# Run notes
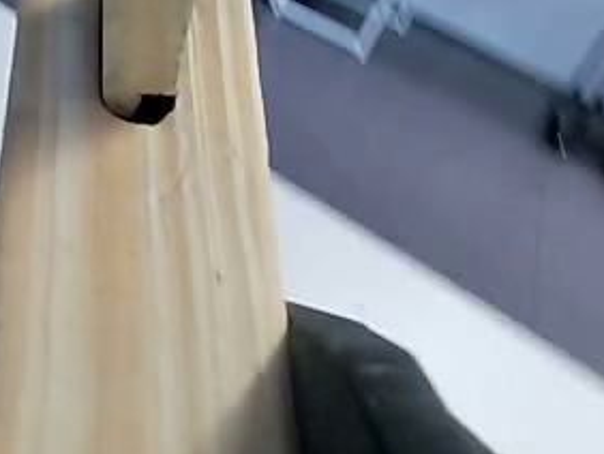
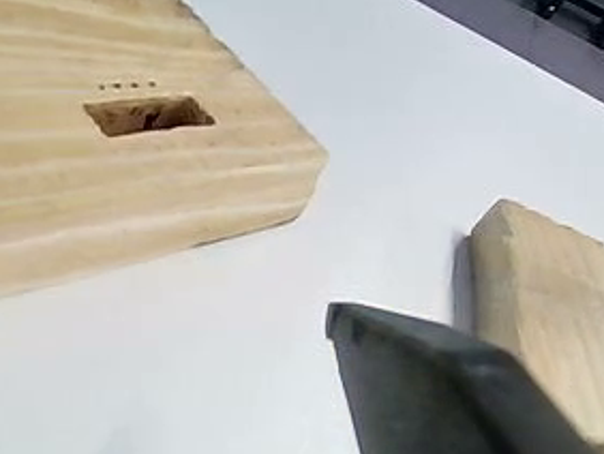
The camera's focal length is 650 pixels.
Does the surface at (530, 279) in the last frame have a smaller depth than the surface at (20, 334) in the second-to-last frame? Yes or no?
no
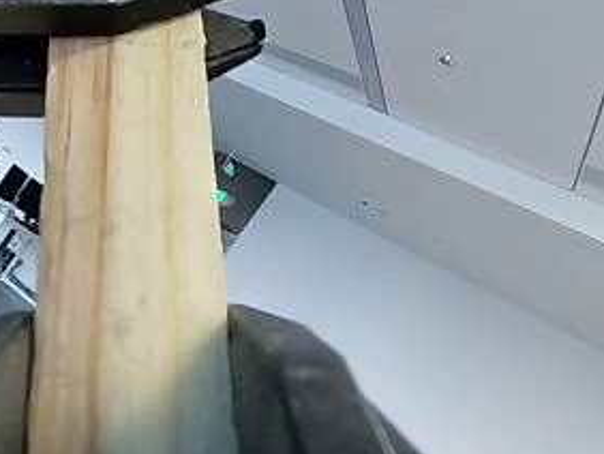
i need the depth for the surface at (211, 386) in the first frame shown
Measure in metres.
roughly 0.078 m
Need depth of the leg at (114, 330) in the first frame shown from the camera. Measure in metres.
roughly 0.077 m
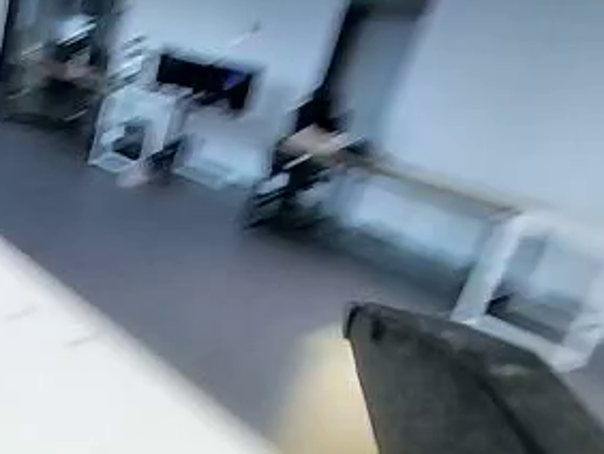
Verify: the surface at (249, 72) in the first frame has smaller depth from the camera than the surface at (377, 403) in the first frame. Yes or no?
no
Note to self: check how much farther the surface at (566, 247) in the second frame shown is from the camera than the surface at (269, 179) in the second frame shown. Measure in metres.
roughly 0.045 m
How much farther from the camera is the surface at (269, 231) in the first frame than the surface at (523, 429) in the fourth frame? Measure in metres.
0.026 m
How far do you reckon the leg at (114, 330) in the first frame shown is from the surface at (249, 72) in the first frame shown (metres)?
roughly 0.051 m
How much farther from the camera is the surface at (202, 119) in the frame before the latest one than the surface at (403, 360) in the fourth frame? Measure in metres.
0.021 m
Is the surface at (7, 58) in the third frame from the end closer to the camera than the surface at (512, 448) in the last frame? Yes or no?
no
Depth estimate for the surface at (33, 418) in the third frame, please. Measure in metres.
roughly 0.079 m
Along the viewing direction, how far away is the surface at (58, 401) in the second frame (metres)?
roughly 0.127 m
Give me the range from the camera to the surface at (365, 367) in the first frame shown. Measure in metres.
roughly 0.074 m
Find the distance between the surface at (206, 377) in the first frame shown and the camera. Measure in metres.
roughly 0.078 m
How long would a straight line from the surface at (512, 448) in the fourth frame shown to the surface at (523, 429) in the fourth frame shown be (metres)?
roughly 0.002 m
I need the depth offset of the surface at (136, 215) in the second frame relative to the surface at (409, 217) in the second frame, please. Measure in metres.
roughly -0.082 m
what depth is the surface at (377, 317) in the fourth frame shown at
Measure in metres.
roughly 0.096 m
